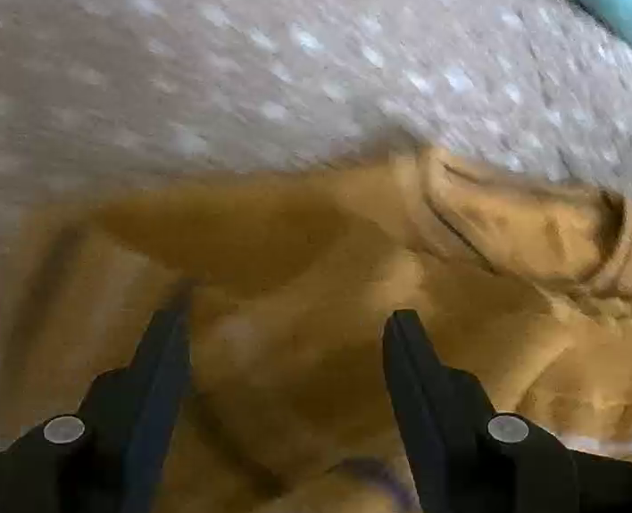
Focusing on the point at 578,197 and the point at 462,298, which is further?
the point at 578,197

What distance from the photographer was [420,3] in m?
0.340

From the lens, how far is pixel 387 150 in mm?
266

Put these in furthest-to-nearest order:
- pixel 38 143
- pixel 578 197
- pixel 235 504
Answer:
pixel 578 197 > pixel 38 143 > pixel 235 504

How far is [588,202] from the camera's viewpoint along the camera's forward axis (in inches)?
10.82

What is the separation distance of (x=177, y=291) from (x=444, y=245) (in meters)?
0.113

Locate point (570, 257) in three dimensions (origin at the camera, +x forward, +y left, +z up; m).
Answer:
(0.252, -0.126, -0.003)

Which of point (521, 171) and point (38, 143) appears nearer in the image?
point (38, 143)

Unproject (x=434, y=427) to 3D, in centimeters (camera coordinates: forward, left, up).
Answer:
(8.7, -2.0, -2.9)

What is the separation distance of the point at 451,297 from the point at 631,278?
128mm

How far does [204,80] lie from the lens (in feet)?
0.837

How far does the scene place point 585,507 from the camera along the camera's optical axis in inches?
2.85

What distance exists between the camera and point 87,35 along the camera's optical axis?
248 mm

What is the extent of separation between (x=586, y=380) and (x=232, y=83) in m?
0.213

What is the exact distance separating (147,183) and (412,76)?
0.167 metres

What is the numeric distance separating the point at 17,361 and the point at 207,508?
7.9 centimetres

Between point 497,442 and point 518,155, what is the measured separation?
246 millimetres

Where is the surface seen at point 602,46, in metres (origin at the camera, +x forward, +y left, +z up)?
(0.387, -0.241, 0.165)

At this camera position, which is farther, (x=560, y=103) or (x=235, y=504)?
(x=560, y=103)

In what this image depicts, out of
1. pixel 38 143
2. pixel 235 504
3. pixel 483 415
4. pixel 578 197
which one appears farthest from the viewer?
pixel 578 197

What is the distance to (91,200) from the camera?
0.207m

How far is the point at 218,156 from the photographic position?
0.236m

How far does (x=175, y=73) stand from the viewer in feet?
0.824
